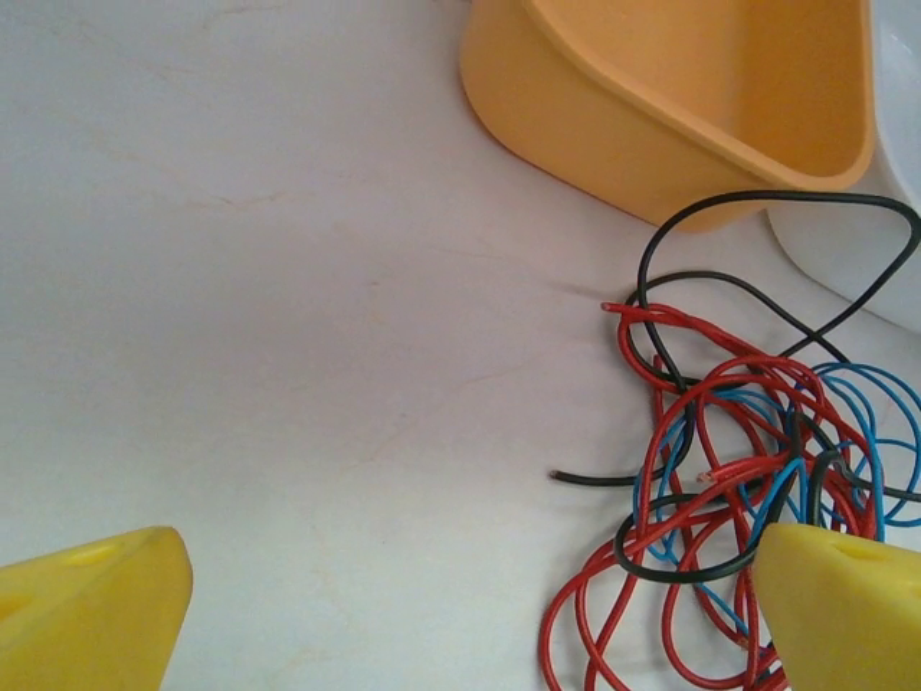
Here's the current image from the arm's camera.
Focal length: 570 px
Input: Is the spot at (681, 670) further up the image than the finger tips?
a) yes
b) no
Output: b
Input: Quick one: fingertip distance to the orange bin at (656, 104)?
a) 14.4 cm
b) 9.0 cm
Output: a
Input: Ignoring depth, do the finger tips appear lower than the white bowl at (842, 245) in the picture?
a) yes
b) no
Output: a
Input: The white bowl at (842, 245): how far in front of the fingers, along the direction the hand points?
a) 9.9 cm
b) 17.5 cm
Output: b
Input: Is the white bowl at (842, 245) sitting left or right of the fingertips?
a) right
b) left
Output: a
